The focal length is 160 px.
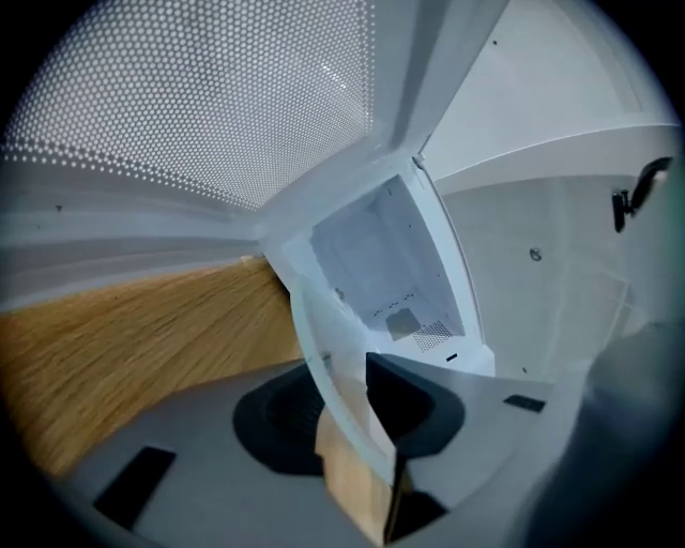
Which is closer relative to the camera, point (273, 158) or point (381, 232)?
point (273, 158)

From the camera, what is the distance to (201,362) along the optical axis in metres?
0.086

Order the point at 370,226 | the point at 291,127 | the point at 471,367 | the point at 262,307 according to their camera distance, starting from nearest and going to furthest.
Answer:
1. the point at 291,127
2. the point at 262,307
3. the point at 471,367
4. the point at 370,226

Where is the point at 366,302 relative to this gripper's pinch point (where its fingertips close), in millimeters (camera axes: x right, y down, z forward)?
(63, 31, 378)

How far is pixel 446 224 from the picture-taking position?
180 mm

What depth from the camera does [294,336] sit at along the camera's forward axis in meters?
0.207

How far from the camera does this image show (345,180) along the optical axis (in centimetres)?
14.4

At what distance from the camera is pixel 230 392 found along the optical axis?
0.048 m

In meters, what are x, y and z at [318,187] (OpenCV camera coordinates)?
(-0.023, -0.080, 0.136)

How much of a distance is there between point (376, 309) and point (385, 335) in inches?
5.13

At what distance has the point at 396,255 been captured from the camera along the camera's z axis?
1.421ft

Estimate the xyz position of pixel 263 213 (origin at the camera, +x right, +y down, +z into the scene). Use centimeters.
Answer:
(-7.0, -5.4, 12.9)

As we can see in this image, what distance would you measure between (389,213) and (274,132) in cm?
32.1

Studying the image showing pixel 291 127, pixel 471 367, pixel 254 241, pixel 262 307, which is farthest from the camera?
pixel 471 367

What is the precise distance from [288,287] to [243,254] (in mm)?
76

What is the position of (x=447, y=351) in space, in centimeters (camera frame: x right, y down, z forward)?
(17.9, 13.2, 23.4)

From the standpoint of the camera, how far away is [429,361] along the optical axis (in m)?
0.240

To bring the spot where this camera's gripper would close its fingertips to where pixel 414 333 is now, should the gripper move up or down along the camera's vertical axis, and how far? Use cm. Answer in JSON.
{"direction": "down", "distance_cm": 6.8}

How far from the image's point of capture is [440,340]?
9.96 inches

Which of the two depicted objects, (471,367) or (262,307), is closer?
(262,307)

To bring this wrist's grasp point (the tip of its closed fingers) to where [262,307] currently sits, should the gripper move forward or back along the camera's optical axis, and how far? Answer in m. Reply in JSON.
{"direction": "forward", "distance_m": 0.071}

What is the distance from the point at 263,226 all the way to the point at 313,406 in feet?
0.503

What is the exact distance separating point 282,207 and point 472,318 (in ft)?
1.003

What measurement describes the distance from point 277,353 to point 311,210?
0.164 meters

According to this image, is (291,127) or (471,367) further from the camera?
(471,367)

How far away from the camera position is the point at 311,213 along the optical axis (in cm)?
17.5

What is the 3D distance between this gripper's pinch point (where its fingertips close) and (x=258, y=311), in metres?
0.122
